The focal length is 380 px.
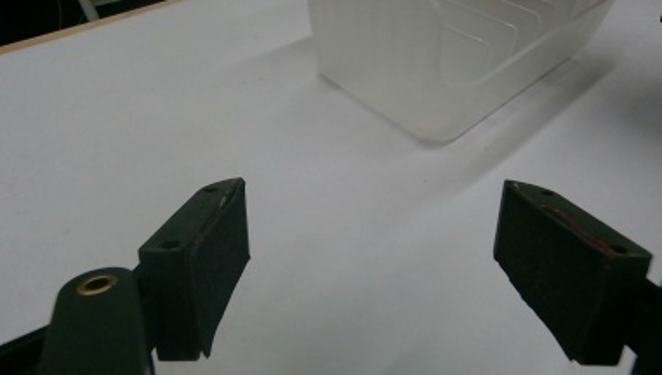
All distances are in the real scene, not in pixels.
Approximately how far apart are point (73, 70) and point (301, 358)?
0.985 feet

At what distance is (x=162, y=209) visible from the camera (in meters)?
0.213

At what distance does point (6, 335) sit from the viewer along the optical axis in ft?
0.551

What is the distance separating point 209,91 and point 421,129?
162 millimetres

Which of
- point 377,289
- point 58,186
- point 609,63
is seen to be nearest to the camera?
point 377,289

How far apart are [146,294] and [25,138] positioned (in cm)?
25.8

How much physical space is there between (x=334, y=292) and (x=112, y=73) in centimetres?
26.2

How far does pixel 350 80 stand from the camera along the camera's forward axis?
0.264 meters

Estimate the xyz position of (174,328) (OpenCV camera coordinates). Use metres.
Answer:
(-0.029, 0.027, 0.071)

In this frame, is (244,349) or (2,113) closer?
(244,349)

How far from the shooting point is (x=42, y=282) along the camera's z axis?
185mm

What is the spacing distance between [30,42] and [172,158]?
9.82 inches

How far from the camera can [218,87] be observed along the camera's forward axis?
0.291 meters

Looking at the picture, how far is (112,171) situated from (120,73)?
11.6 cm

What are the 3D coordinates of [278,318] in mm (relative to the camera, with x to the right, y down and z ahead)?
(-23, 59, 171)

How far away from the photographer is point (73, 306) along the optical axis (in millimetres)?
61

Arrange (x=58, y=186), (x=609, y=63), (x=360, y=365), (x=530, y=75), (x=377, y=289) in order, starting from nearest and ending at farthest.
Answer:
(x=360, y=365) < (x=377, y=289) < (x=58, y=186) < (x=530, y=75) < (x=609, y=63)

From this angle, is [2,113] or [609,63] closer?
[2,113]

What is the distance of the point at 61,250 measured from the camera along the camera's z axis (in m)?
0.196

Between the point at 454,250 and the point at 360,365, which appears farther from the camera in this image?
the point at 454,250

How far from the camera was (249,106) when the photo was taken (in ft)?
0.900

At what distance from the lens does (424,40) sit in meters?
0.191

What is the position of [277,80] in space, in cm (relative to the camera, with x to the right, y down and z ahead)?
(-4.2, -8.4, 29.7)
